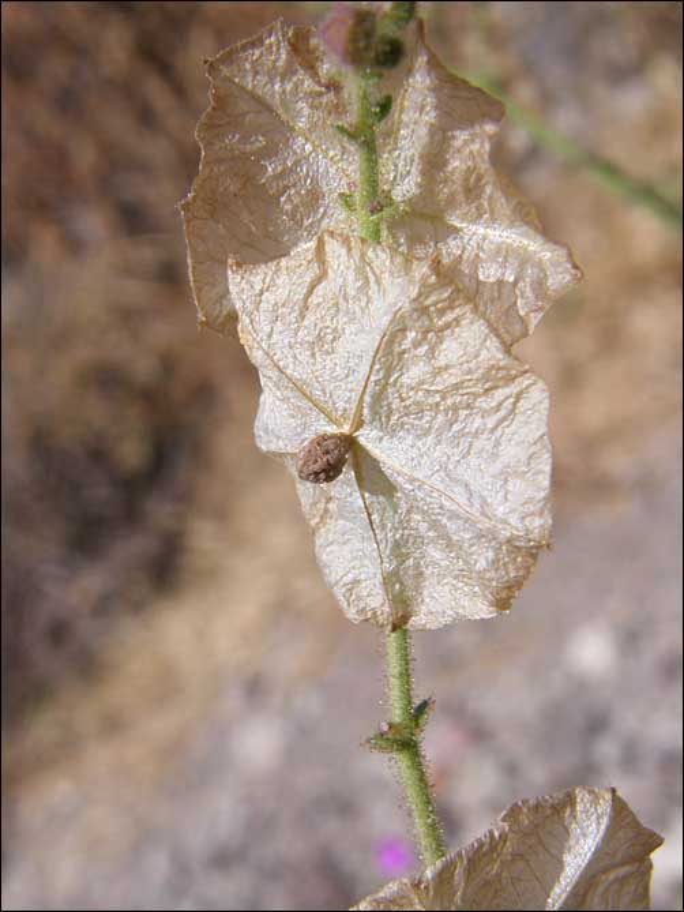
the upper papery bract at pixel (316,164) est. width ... 3.4 centimeters
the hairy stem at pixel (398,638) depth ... 14.0 centimeters
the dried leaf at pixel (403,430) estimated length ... 3.3 centimeters
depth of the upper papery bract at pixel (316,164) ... 14.0 centimeters
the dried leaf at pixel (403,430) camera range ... 13.3 centimeters
